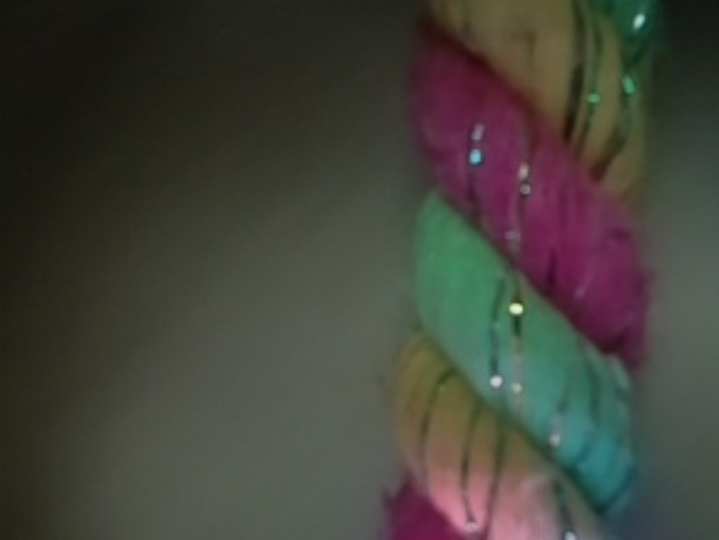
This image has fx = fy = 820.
> the spot at pixel <349, 115> further than 0.2 m from cam
Return a boolean.
False
> What's the depth of the spot at pixel <361, 78> in this frame?
The range from the camera to the spot at pixel <361, 78> is 0.091 m.
> Depth estimate for the spot at pixel <138, 434>, please.
Relative to the camera, the spot at pixel <138, 434> sits at a depth of 0.088 m.
> Estimate depth: the spot at pixel <1, 521>.
The spot at pixel <1, 521> is at a depth of 0.090 m.
> Roughly how far is the spot at pixel <1, 521> from the spot at pixel <212, 185> in the actual scene?
The vector from the spot at pixel <1, 521> to the spot at pixel <212, 185> has a length of 0.042 m.
> Estimate how far from the lens the spot at pixel <212, 185> is.
The picture puts the spot at pixel <212, 185> at a depth of 0.092 m.
> Under 0.05 m from the camera, the spot at pixel <339, 347>? Return a boolean.
False
> What distance separates the spot at pixel <98, 272> from the spot at pixel <339, 347>?
The actual distance between the spot at pixel <98, 272> and the spot at pixel <339, 347> is close to 0.028 m.
